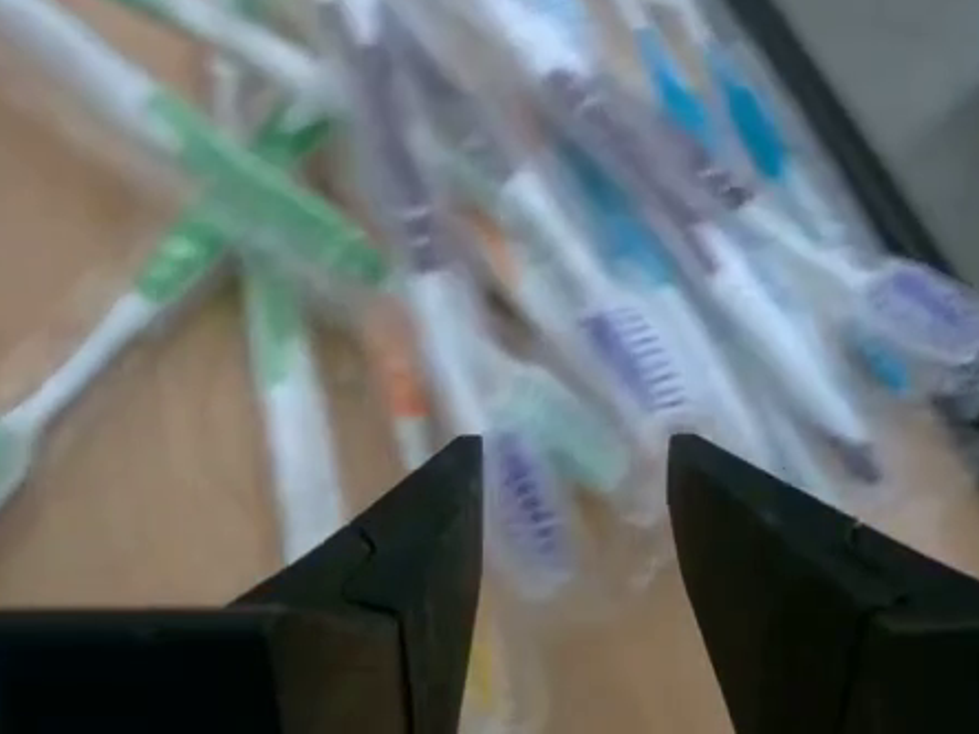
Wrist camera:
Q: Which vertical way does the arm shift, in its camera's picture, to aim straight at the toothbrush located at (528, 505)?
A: Down
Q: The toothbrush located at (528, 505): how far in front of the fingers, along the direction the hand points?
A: About 2.4 centimetres
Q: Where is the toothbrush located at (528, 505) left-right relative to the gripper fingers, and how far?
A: Left: 0.6 centimetres
